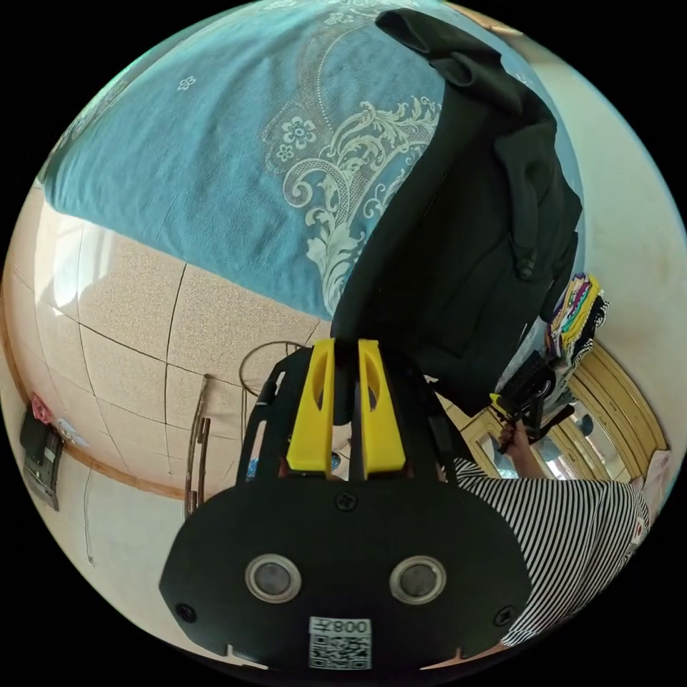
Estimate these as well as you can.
(1) Depth reading at the spot at (299, 267) in centimetres?
Solution: 24cm
(2) Depth reading at the spot at (325, 200) in centimetres?
Solution: 20cm
(3) Depth reading at the spot at (310, 246) in centimetres?
Solution: 23cm
(4) Depth reading at the spot at (320, 212) in centimetres?
Solution: 21cm
(5) Depth reading at the spot at (316, 174) in centimetres?
Solution: 18cm
(6) Depth reading at the spot at (298, 279) in centimetres?
Solution: 25cm
(7) What's the camera's distance to the spot at (220, 192) in centimetres?
Solution: 15cm
